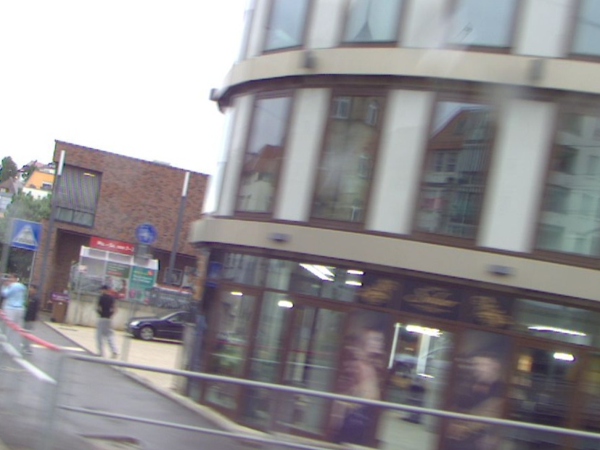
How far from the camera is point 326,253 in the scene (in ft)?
38.3

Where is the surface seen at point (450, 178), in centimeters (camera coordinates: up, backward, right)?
(67, -1129, 228)

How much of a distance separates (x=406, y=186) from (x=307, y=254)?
1.89 m

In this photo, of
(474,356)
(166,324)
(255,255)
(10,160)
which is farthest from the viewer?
(166,324)

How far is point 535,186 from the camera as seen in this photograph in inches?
439

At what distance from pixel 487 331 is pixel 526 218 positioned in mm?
1733

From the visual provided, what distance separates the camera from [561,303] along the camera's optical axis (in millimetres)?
10808

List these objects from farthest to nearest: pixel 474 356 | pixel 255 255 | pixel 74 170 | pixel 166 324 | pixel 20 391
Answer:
pixel 74 170 → pixel 166 324 → pixel 255 255 → pixel 474 356 → pixel 20 391

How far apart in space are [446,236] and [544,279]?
5.05 feet

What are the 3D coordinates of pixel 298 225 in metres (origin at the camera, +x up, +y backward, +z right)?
(-0.02, -12.24, -0.04)

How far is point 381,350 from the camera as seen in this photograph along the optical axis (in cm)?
1121

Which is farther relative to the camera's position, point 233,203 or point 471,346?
point 233,203

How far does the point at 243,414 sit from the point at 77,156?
1164 inches

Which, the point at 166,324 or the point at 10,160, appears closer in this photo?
the point at 10,160

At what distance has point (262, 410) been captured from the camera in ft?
43.3

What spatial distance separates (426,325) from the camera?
11100mm

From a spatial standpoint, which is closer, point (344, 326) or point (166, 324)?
point (344, 326)

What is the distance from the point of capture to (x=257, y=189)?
1382cm

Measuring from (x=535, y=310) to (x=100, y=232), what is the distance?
32.2 metres

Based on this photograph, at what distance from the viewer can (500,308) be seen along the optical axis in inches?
430

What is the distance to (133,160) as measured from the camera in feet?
132

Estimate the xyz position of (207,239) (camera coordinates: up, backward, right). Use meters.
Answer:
(-0.27, -13.39, -1.74)

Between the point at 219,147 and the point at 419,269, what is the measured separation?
18.1ft
